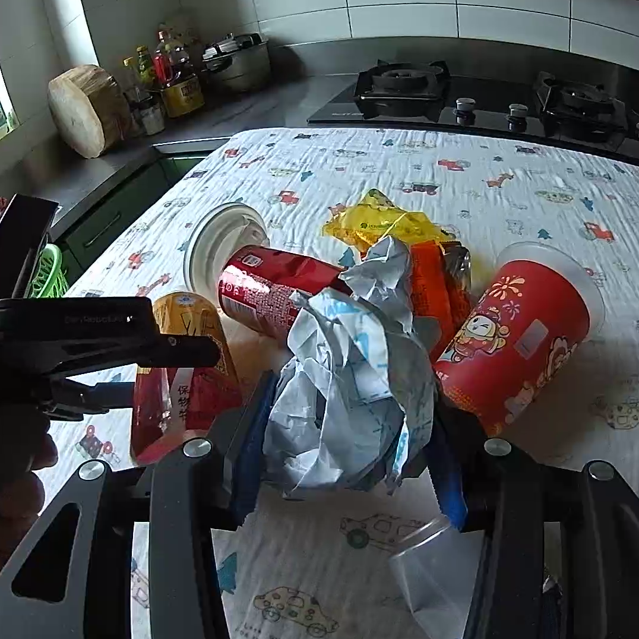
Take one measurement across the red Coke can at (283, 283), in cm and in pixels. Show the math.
True size ≈ 6.5 cm
Endpoints: (265, 335), (295, 253)
Apparent size = √((295 - 265)² + (335 - 253)²) = 87 px
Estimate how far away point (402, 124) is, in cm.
64.4
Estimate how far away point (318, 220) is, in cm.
41.2
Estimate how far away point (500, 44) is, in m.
0.796
